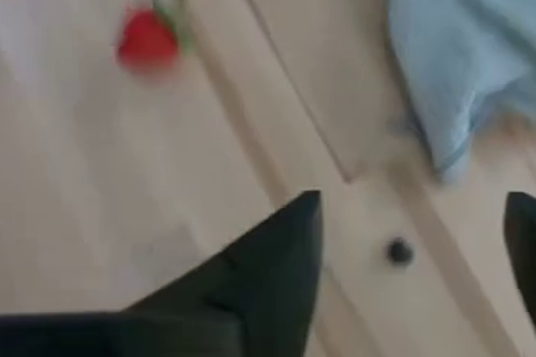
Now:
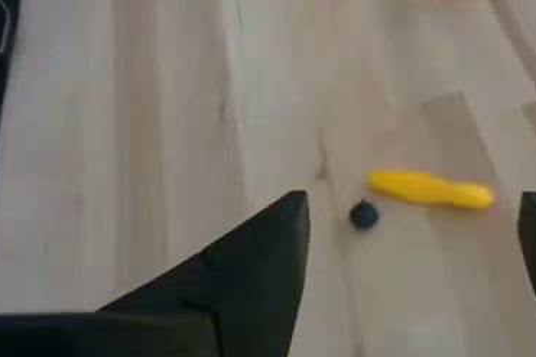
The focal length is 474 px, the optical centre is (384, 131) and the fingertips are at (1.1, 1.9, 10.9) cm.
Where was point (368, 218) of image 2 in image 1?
out of view
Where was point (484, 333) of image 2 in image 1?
out of view
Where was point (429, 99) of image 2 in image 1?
[146, 234]
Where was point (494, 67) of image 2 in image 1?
[222, 177]
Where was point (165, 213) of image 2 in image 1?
out of view
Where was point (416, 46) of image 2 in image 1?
[121, 155]
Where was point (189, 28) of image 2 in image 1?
out of view
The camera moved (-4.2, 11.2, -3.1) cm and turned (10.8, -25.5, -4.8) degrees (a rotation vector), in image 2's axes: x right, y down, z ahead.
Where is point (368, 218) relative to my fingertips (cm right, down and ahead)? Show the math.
Same point in image 1: out of view, so can't triangulate
Depth ≈ 23.9 cm
Right of the camera = (x − centre x) × depth ÷ focal length = (368 − 384) × 23.9 ÷ 474 = -0.8 cm
Down from the camera = (y − centre y) × depth ÷ focal length = (218 − 131) × 23.9 ÷ 474 = 4.4 cm
From the fingertips = (right, down, depth) − fingertips = (-0.8, 4.4, 23.9) − (1.1, 1.9, 10.9) = (-1.9, 2.5, 13.0) cm
Between the fingers? no
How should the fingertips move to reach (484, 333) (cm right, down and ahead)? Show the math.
Same point in image 1: out of view, so can't triangulate
Depth ≈ 21.6 cm
Right of the camera = (x − centre x) × depth ÷ focal length = (484 − 384) × 21.6 ÷ 474 = 4.6 cm
Down from the camera = (y − centre y) × depth ÷ focal length = (333 − 131) × 21.6 ÷ 474 = 9.2 cm
From the fingertips = (right, down, depth) − fingertips = (4.6, 9.2, 21.6) − (1.1, 1.9, 10.9) = (3.5, 7.3, 10.7) cm
Between the fingers? no
